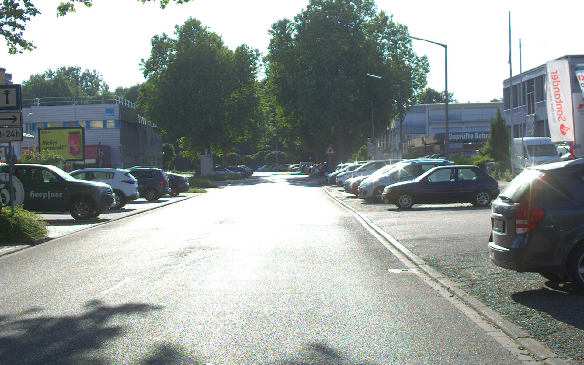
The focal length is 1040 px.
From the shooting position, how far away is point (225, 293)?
43.0 feet

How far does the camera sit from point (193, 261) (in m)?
17.8

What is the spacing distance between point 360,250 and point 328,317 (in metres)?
9.07

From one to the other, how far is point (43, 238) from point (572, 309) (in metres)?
14.9

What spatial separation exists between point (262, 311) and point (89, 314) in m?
1.87

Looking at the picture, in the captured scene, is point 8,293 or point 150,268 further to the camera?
point 150,268

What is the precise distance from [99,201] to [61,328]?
24.0m

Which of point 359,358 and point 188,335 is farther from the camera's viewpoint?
point 188,335

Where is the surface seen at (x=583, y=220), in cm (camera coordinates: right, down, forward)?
(318, 45, 1130)

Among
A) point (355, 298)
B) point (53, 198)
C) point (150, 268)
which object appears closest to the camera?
point (355, 298)

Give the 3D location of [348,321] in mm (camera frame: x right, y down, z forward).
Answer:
(598, 1458, 10723)

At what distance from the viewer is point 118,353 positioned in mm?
8675

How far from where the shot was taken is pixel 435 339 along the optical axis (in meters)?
9.47

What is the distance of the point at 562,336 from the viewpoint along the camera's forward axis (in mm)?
9363

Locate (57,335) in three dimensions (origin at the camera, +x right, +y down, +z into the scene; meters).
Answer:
(-2.22, 1.49, 9.93)

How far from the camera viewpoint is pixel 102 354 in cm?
863

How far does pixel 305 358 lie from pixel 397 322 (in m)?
2.27

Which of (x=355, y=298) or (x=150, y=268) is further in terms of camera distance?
(x=150, y=268)

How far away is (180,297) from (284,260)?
5.49m

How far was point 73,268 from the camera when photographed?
17.1 m

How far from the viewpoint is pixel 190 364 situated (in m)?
8.26

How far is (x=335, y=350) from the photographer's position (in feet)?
29.1

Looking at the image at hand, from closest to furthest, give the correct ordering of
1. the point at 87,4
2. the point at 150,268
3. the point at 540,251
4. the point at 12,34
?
the point at 540,251, the point at 150,268, the point at 12,34, the point at 87,4
